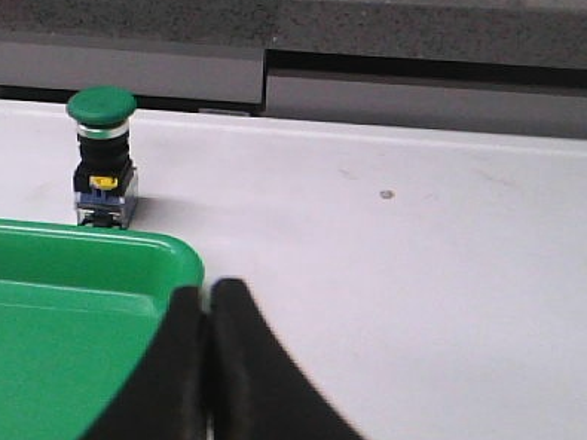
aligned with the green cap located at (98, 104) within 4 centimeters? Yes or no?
no
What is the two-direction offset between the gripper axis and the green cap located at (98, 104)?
Move 0.062 meters to the left and 0.052 meters down.
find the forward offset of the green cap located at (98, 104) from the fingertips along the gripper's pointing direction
0.282 meters or so.
